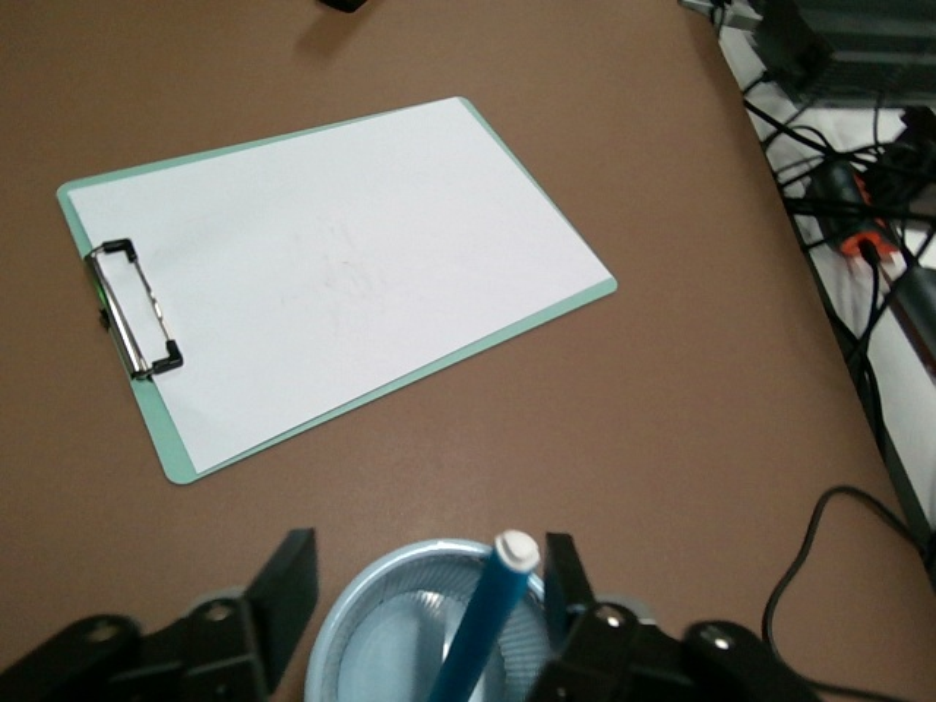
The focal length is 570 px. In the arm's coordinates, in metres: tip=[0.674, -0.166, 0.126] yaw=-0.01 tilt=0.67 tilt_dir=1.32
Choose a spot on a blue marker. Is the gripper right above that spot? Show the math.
Blue marker: pixel (515, 556)
Going straight down, the gripper lands at: (413, 589)
Gap right in the image ≈ 0.021 m
Gap up in the image ≈ -0.002 m
Image right, in the arm's axes = (cos(yaw), sin(yaw)) = (cos(-0.01), sin(-0.01)) = (1.000, -0.010)
Image up, in the arm's axes = (-sin(yaw), cos(yaw)) = (0.010, 1.000)
Move = gap right × image right + gap up × image up = 0.021 × (1.000, -0.010) + (-0.002) × (0.010, 1.000) = (0.021, -0.002) m
Goal = tip + move = (0.674, -0.166) + (0.021, -0.002) = (0.695, -0.168) m
Distance to move = √(0.021² + (-0.002)²) = 0.021 m
Lined up (within 0.02 m)? 0.021 ≥ 0.02, so no
